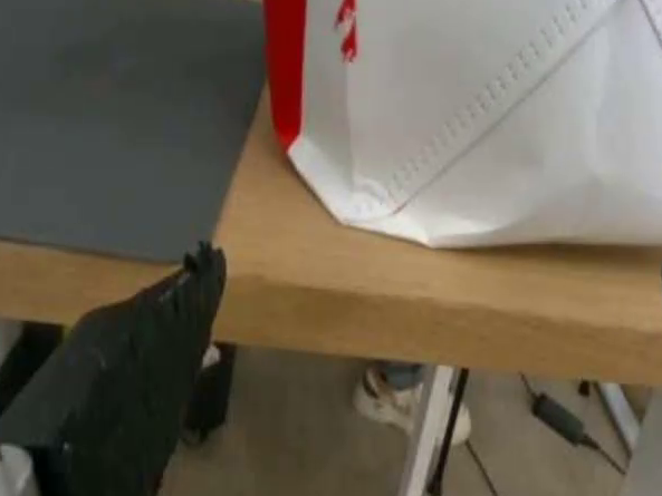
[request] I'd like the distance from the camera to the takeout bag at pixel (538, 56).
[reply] It's about 197 millimetres away.
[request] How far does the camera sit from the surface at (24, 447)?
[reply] Roughly 77 millimetres from the viewpoint.
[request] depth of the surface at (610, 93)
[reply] I'd say 199 millimetres.
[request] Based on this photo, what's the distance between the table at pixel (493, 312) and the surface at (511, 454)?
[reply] ~1235 millimetres
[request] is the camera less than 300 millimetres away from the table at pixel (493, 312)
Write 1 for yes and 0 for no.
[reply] 1
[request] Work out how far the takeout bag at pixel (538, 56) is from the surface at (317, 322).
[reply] I get 111 millimetres.
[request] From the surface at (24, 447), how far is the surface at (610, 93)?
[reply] Looks like 203 millimetres.
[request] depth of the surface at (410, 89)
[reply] It's 205 millimetres away.
